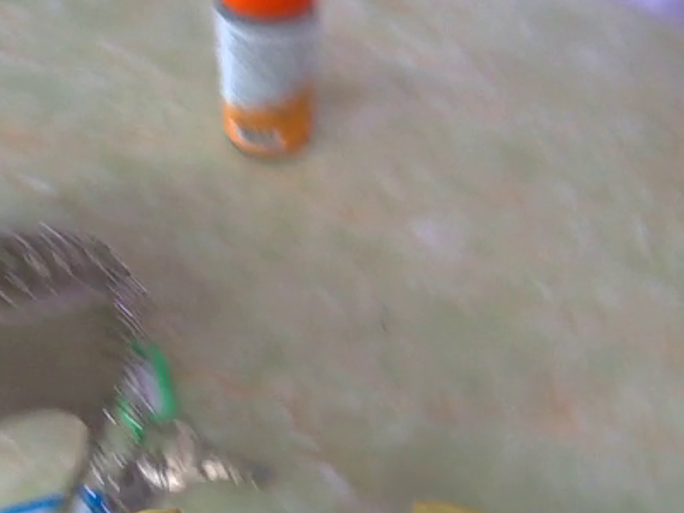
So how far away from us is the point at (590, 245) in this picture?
36.5 centimetres
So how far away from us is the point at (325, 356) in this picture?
30.5 centimetres
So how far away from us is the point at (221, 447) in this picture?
27.2 centimetres
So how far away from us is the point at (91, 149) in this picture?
38.6 centimetres
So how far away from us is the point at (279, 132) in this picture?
37.5 centimetres
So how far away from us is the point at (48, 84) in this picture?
42.5 centimetres
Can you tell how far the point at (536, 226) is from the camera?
37.2 centimetres
